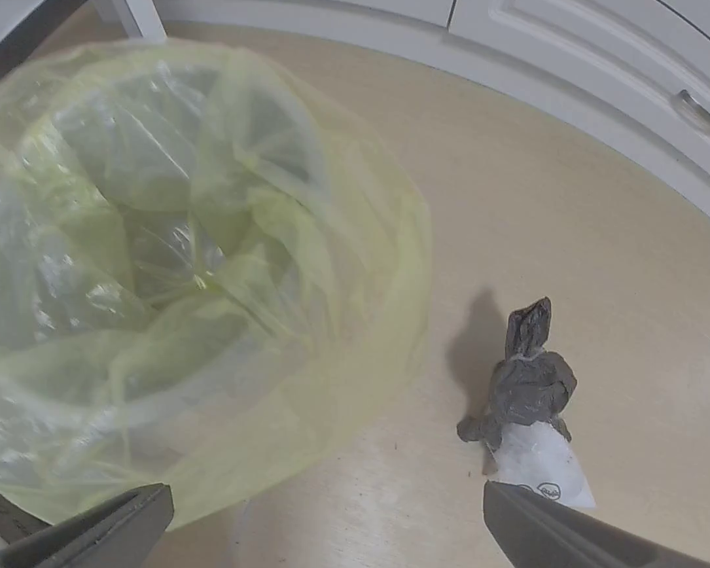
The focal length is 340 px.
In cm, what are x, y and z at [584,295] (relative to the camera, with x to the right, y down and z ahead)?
(31.0, 0.9, 41.4)

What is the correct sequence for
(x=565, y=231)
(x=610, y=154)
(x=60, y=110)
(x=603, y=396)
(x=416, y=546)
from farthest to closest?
(x=610, y=154), (x=565, y=231), (x=603, y=396), (x=416, y=546), (x=60, y=110)

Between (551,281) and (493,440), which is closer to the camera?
(493,440)

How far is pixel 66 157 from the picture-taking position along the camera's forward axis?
173 mm

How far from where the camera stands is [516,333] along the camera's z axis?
0.309 m

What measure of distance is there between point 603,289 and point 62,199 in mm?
590

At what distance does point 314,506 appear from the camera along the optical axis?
1.016ft

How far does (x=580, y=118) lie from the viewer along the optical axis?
0.497 metres

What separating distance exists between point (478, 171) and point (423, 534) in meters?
0.466

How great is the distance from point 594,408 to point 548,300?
195mm

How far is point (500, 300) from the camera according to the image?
405 millimetres

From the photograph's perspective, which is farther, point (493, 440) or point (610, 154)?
point (610, 154)

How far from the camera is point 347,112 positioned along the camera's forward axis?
19.20 inches

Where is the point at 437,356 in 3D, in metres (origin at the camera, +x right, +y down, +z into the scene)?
(0.095, 0.081, 0.377)

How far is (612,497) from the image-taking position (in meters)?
0.323

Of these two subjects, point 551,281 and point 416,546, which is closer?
point 416,546

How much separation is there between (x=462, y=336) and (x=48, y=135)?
0.430 metres

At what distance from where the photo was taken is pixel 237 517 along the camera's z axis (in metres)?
0.299

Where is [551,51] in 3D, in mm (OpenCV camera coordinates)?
(289, -342, 414)

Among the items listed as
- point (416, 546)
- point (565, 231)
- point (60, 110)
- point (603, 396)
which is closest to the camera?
point (60, 110)

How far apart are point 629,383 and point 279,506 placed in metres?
0.465

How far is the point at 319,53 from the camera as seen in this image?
539 millimetres

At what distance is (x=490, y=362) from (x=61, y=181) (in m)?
0.435
